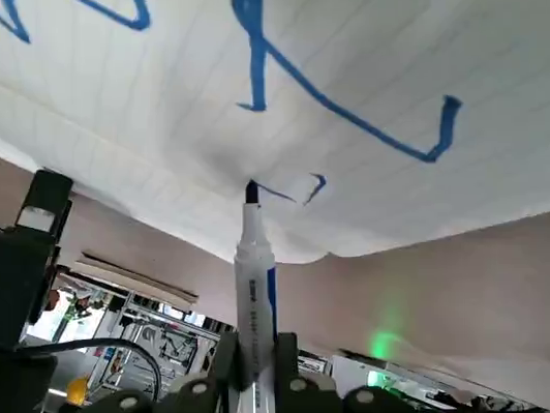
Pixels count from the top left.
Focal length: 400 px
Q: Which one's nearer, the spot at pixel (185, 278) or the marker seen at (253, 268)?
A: the marker seen at (253, 268)
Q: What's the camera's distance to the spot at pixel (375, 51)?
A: 7.6 centimetres
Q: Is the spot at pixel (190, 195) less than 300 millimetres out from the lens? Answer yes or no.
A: yes
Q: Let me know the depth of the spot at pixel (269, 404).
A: 14.1 centimetres
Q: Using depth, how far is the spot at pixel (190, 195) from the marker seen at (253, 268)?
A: 6.9 centimetres
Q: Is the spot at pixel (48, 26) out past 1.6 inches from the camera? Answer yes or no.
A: yes
